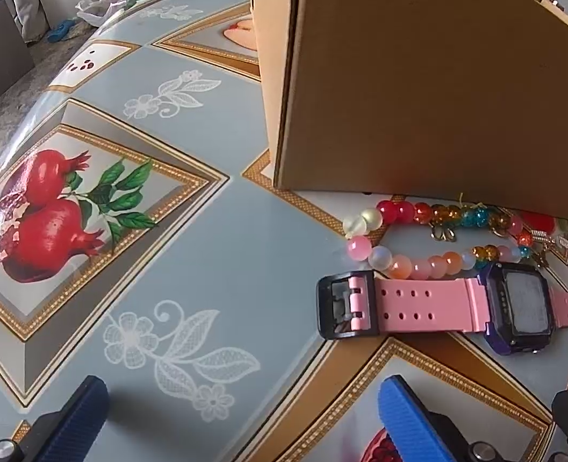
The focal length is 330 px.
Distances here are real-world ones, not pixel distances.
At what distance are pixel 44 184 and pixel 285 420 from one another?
162 millimetres

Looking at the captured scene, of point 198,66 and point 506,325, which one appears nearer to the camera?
point 506,325

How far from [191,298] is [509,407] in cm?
15.1

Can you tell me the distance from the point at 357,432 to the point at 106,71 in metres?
0.26

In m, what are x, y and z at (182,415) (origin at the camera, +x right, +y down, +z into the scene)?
(-0.034, 0.063, 0.097)

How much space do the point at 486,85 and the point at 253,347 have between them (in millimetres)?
130

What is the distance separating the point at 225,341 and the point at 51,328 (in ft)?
0.24

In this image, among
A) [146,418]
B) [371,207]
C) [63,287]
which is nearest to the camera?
[146,418]

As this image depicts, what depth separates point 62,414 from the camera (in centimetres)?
6.6

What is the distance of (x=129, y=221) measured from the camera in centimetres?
13.4

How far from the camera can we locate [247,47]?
21.4 centimetres

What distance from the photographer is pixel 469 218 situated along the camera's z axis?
0.15 metres

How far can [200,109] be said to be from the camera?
0.571ft

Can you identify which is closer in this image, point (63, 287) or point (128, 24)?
point (63, 287)

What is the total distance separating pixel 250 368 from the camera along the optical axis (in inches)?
4.29

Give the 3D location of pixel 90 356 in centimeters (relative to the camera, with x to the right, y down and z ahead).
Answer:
(-7.3, 4.6, 10.3)

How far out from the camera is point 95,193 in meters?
0.14

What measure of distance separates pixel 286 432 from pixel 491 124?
0.14 m

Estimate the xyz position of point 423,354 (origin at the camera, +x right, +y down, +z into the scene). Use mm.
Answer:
(58, 47, 118)

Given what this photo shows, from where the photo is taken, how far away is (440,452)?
0.06 metres

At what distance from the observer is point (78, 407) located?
73 millimetres

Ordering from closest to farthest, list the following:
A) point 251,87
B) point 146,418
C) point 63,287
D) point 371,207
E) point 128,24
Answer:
point 146,418, point 63,287, point 371,207, point 251,87, point 128,24
